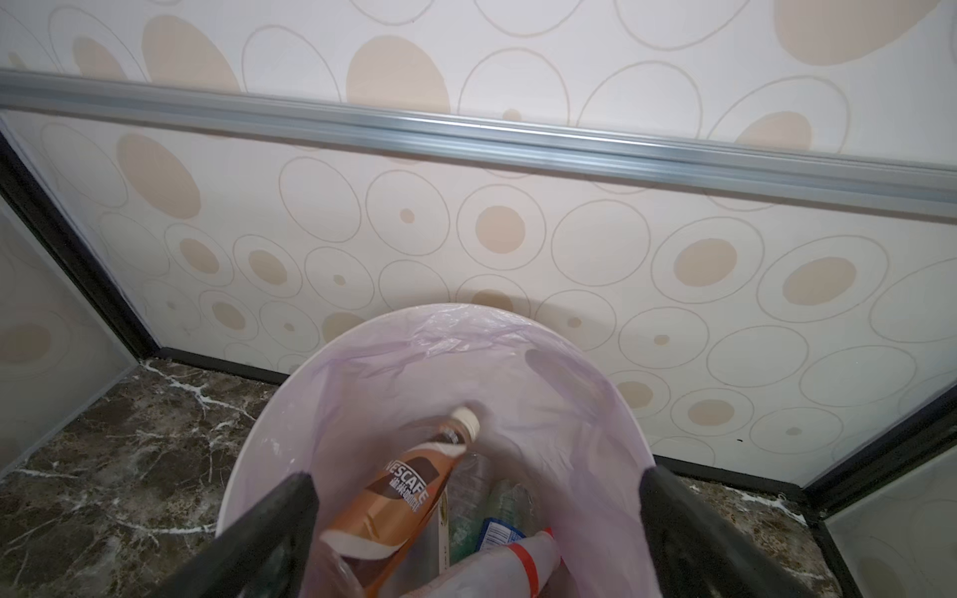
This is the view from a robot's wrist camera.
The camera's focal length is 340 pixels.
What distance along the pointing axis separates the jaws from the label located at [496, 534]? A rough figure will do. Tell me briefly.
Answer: Around 135 mm to go.
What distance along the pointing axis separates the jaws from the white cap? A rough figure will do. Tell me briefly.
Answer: Around 202 mm to go.
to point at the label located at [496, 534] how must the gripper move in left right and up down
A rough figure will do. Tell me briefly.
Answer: I'd say 21 mm right and 260 mm down.
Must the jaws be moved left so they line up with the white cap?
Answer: Yes
